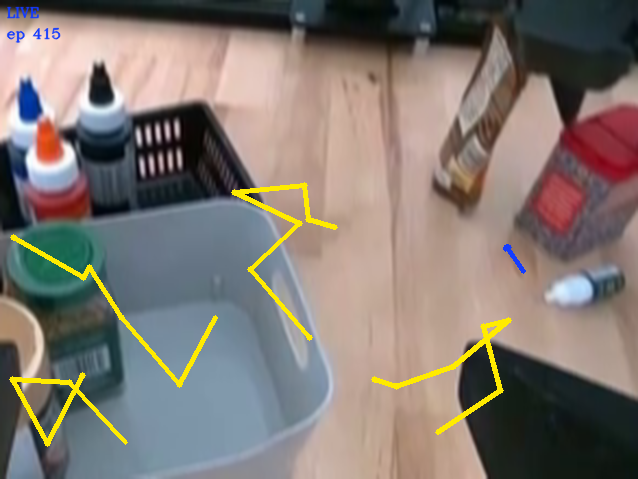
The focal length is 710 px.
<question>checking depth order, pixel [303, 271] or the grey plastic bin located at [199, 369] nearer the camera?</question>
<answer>grey plastic bin located at [199, 369]</answer>
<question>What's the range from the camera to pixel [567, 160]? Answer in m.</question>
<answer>0.459</answer>
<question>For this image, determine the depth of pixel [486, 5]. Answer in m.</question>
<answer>0.426</answer>
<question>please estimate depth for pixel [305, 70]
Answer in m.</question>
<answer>0.609</answer>
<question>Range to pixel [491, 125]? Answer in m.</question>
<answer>0.466</answer>
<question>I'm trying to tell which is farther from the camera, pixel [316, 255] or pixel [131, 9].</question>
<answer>pixel [131, 9]</answer>
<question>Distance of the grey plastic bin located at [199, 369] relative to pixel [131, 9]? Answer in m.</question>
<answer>0.387</answer>
